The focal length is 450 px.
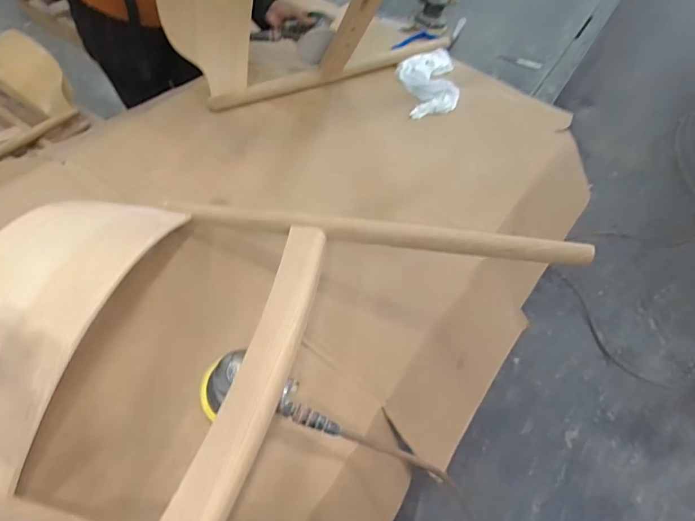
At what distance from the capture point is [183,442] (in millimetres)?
627

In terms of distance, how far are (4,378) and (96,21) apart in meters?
0.897

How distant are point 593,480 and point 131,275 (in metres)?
1.424

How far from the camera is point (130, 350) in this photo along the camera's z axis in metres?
0.659

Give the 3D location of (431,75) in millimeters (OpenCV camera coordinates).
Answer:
(223, -490, 1193)

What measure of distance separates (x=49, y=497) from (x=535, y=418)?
1.359 metres

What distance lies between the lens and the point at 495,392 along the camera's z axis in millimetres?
1502

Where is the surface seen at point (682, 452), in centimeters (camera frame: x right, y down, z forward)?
(107.7, 61.9, 146.3)

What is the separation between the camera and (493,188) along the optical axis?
975 millimetres

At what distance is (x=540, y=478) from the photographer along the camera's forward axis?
135.1 cm

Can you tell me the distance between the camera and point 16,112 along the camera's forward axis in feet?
5.190

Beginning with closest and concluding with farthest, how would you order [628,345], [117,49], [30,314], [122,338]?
[30,314] → [122,338] → [117,49] → [628,345]

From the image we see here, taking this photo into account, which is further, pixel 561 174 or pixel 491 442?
pixel 491 442

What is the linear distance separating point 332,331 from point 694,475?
4.657 feet

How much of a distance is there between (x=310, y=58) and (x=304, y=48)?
0.025m

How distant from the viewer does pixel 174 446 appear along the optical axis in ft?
2.040

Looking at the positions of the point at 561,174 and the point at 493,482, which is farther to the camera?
the point at 493,482

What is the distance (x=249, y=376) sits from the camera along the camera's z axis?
1.817 feet

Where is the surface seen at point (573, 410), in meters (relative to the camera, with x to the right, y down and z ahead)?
(0.750, 0.499, 1.501)

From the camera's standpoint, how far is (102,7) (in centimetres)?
100.3

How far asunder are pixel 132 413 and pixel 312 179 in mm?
520

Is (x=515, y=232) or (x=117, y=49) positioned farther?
(x=117, y=49)

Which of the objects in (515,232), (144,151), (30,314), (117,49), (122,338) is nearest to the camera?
(30,314)
